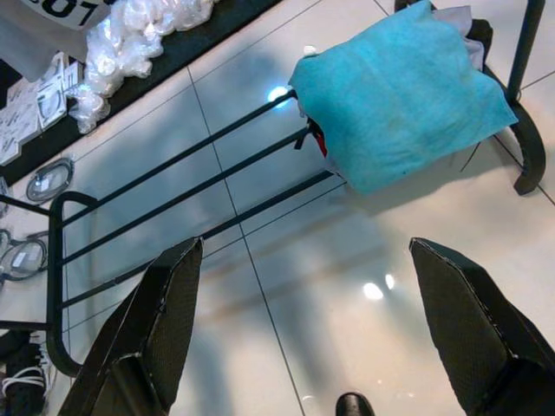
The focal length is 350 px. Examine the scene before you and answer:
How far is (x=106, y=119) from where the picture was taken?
3.735ft

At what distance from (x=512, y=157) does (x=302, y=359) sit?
0.54 meters

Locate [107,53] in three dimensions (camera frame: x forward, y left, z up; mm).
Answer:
(1132, 566, 482)

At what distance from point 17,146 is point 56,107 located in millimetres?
198

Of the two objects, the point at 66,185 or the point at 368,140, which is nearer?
the point at 368,140

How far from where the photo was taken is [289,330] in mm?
687

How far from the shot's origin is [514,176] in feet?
2.07

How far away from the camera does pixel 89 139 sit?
1132mm

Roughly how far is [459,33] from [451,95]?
0.11 metres

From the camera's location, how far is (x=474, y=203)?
640 millimetres

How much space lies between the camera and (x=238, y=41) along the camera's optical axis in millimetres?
1030

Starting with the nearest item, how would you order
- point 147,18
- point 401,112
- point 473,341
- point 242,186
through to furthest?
point 473,341 < point 401,112 < point 242,186 < point 147,18

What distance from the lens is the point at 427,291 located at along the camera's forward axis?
10.5cm

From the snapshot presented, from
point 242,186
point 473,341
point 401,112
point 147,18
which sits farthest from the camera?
point 147,18

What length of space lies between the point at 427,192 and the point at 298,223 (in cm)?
26.8

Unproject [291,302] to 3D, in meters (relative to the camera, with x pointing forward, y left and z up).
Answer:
(0.706, -0.022, -0.206)

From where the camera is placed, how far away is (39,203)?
3.575 ft

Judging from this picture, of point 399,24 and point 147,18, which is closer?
point 399,24

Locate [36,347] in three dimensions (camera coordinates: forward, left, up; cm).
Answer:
(88.4, 62.7, -37.7)

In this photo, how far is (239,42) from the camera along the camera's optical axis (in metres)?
1.02

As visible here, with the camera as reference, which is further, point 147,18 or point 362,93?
point 147,18

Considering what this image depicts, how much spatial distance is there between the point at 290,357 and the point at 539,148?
21.82 inches

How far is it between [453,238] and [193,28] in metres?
0.99
